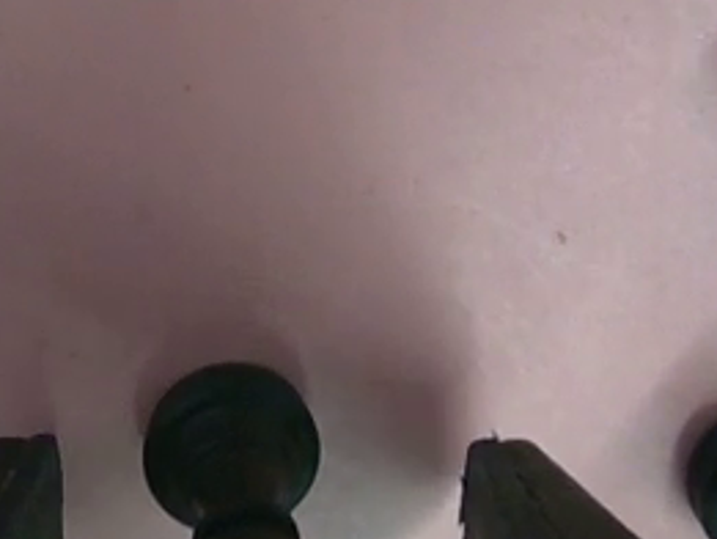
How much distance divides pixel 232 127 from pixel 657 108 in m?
0.037

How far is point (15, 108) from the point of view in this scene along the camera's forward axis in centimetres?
8.5

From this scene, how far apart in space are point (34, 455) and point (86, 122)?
1.10 inches

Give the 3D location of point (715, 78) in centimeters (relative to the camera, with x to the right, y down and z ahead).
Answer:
(3.1, -1.7, 9.6)

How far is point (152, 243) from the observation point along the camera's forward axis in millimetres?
92

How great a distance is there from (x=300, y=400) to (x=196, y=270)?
1.5 centimetres

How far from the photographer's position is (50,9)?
82mm

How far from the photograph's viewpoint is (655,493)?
112 millimetres

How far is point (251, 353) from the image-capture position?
9.8 centimetres

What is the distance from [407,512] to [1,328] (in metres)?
0.042

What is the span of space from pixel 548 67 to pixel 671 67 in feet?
0.036

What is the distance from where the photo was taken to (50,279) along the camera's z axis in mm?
91

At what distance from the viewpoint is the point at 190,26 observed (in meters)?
0.085

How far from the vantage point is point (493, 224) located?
0.319 feet

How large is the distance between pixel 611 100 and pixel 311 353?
35 mm

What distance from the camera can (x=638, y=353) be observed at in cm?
10.5

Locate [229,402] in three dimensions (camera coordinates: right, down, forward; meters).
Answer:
(-0.011, 0.011, 0.096)

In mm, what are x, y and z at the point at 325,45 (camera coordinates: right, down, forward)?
(-3, -19, 88)
